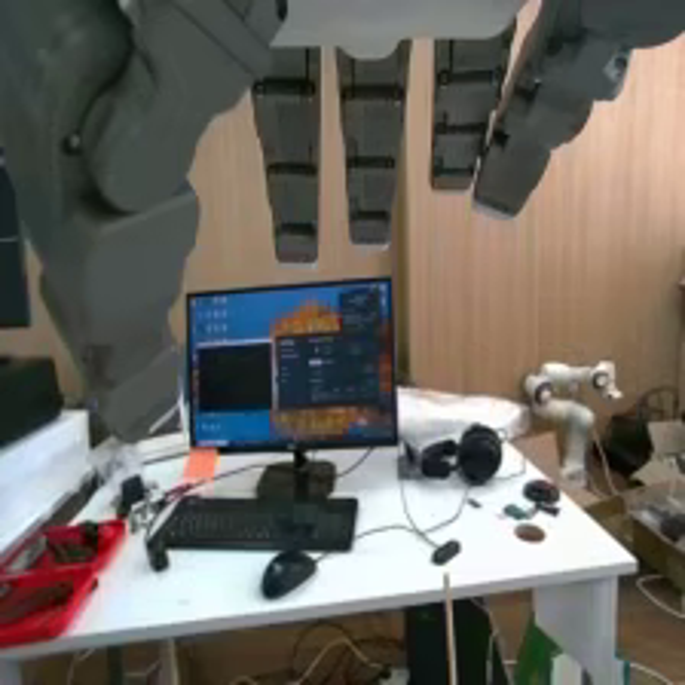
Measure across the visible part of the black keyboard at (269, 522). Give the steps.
Physical size ~ 41.7 cm
Edge pixels: (166, 522), (353, 522)
Size in pixels = 353 - 166 = 187 px
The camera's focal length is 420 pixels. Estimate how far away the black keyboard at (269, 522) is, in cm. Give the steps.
Distance = focal length * physical size / size in pixels = 420 * 41.7 / 187 = 93.7 cm
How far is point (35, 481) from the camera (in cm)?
105.1
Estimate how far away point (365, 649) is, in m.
1.623
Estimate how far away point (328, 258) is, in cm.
270.4
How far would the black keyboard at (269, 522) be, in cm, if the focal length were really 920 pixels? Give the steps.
Distance = focal length * physical size / size in pixels = 920 * 41.7 / 187 = 205.2 cm
